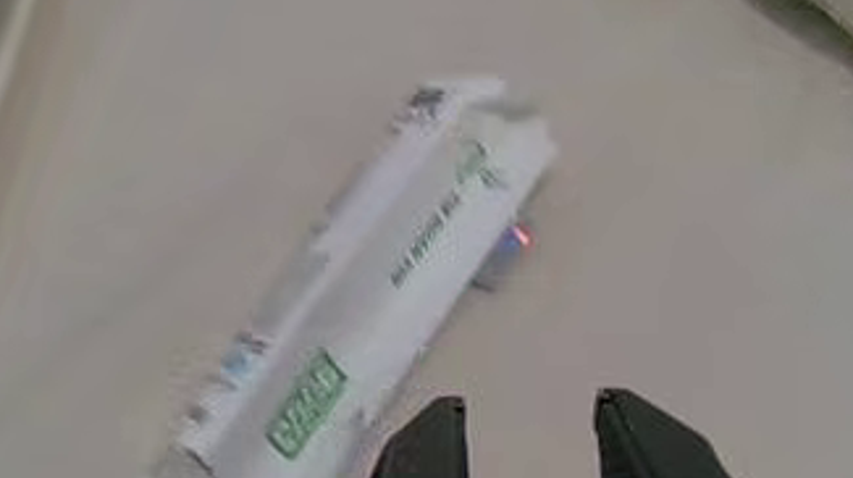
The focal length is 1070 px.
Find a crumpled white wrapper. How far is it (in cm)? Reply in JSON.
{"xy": [347, 324], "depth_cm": 22.2}
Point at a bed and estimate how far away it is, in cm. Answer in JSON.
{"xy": [814, 358], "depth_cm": 25.3}
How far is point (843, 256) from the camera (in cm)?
27.3
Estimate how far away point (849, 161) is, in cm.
29.4
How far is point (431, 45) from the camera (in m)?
0.293
